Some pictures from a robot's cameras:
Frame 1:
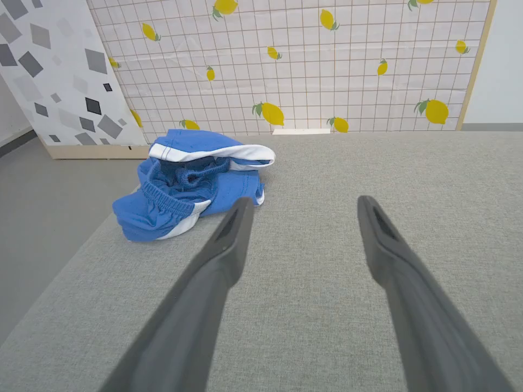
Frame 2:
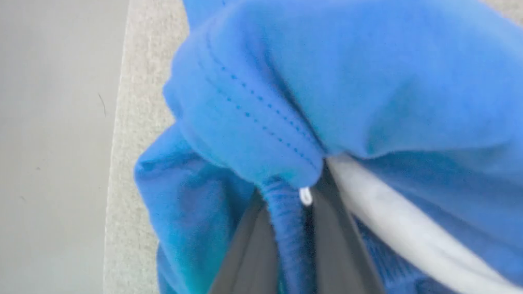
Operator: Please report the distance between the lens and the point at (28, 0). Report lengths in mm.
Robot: 674 millimetres
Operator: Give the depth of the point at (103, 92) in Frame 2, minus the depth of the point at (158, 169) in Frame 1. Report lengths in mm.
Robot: 298 millimetres
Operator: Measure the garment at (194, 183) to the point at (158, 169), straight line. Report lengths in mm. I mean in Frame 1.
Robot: 48 millimetres
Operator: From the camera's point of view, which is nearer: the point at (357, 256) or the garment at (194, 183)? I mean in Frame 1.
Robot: the point at (357, 256)
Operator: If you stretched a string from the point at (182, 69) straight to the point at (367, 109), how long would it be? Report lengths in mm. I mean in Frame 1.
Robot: 666 millimetres
